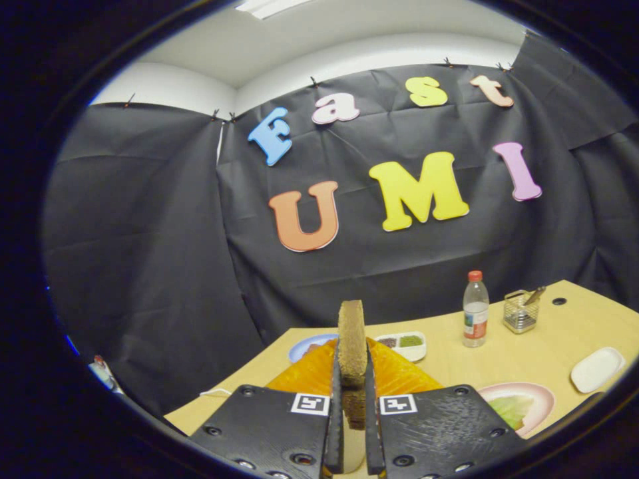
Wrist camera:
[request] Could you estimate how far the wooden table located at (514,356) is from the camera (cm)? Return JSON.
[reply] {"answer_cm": 24.4}
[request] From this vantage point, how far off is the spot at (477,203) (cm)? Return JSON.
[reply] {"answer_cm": 66.7}
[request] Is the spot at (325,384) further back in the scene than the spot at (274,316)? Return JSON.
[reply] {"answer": false}
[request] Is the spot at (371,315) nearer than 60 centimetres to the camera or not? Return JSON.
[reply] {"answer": false}
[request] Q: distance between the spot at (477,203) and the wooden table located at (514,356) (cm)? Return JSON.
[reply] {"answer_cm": 67.0}
